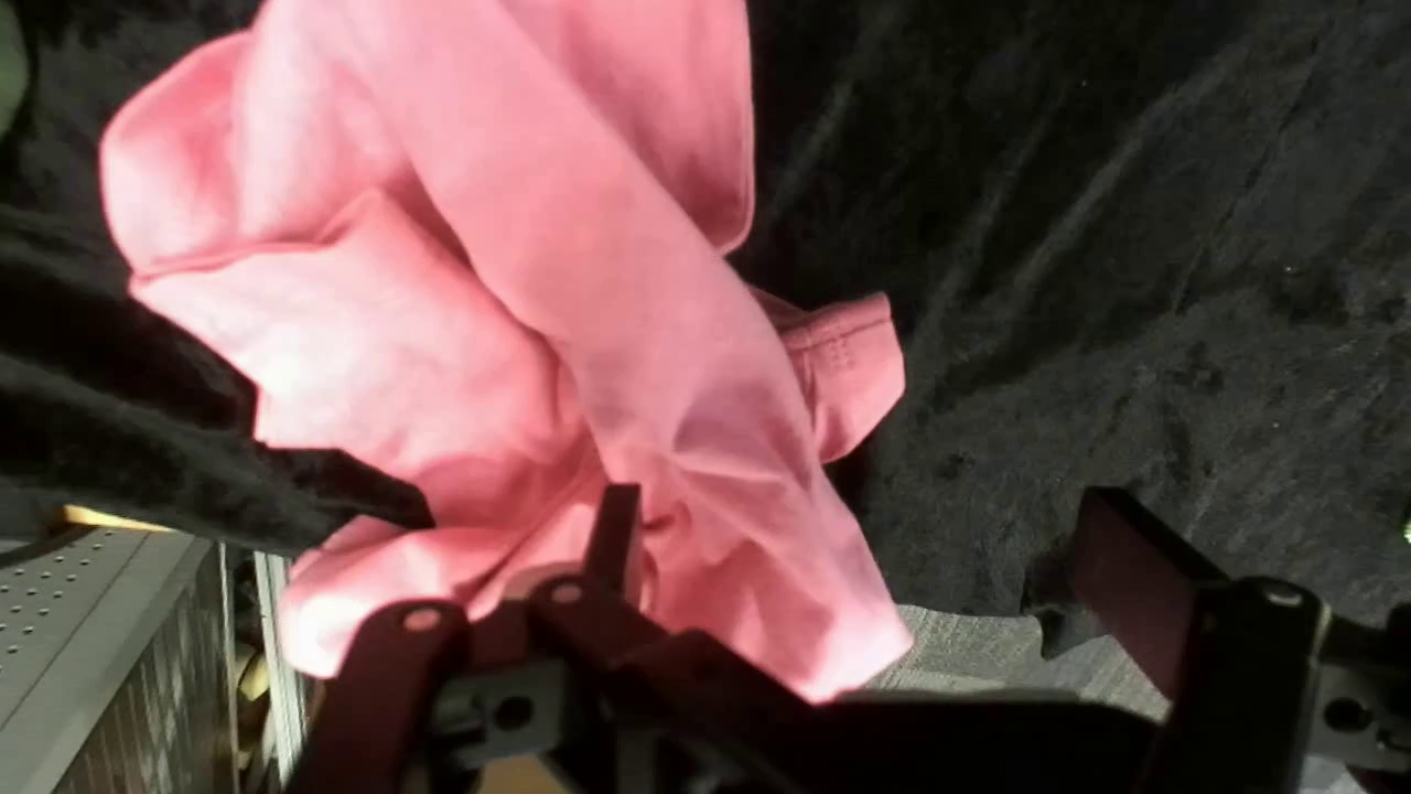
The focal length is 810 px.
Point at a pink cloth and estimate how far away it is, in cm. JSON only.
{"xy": [428, 183], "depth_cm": 14.9}
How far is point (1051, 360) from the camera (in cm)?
22.2
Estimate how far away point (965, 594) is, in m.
0.270
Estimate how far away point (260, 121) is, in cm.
15.1
